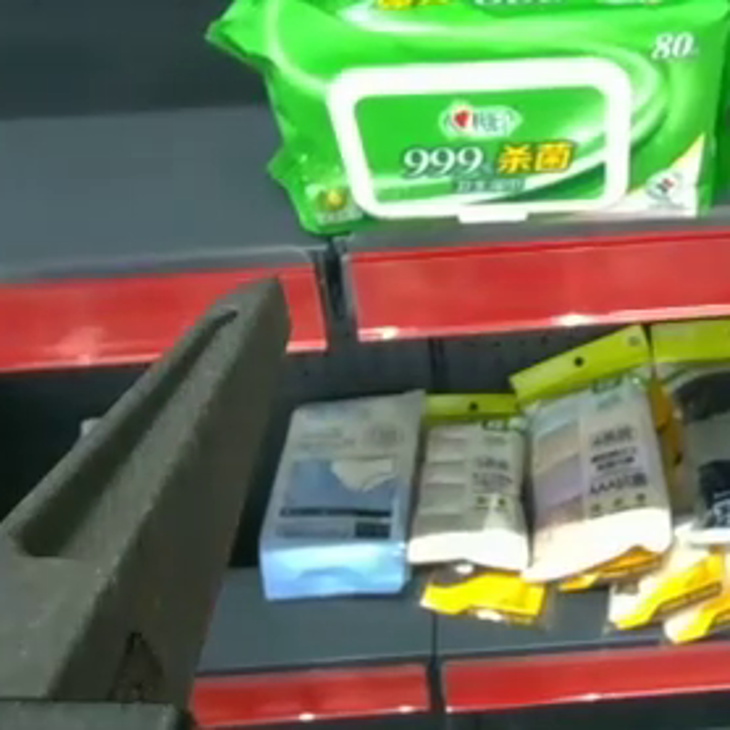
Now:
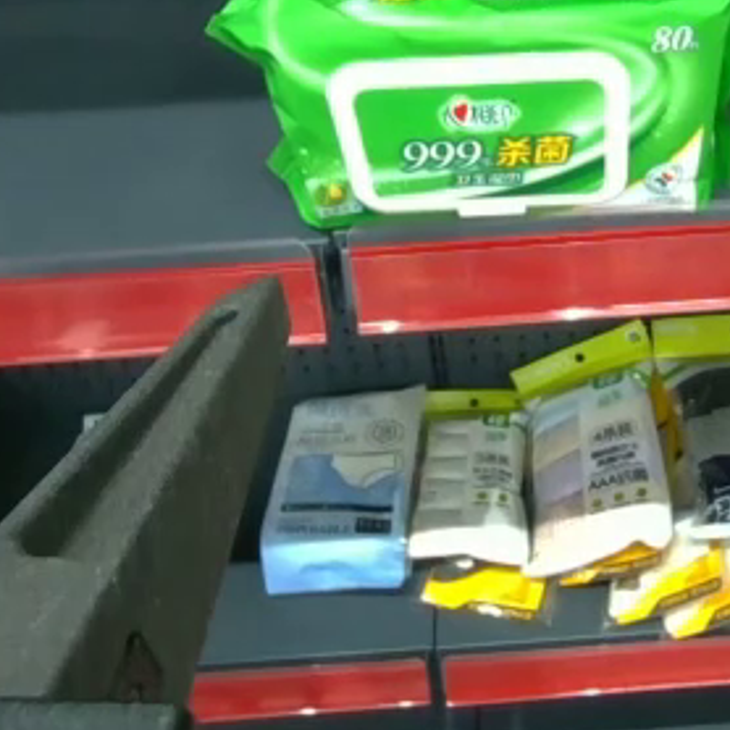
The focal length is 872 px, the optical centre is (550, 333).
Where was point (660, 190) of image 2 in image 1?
[661, 196]
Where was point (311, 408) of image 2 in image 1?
[310, 412]
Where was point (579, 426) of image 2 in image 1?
[578, 431]
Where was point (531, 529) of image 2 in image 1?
[531, 533]
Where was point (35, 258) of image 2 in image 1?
[34, 264]
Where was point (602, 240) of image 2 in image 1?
[604, 246]
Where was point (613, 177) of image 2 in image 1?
[614, 183]
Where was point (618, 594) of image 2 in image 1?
[618, 599]
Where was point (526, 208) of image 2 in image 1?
[527, 214]
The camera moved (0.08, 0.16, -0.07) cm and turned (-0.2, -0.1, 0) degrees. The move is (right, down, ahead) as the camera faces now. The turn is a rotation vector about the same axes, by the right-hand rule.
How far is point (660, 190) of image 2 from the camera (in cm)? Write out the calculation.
In image 1: (661, 196)
Lens distortion: small
Without the rotation = (661, 196) rotated by (0.2, 0.1, 0) degrees = (663, 193)
Shift in x = 663 - 660 = 3 px, too small to triangulate
Depth ≈ 37.4 cm
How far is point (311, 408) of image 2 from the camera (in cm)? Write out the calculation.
In image 1: (310, 412)
Lens distortion: small
Without the rotation = (310, 412) rotated by (0.2, 0.1, 0) degrees = (312, 409)
Shift in x = 312 - 311 = 1 px, too small to triangulate
Depth ≈ 79.8 cm
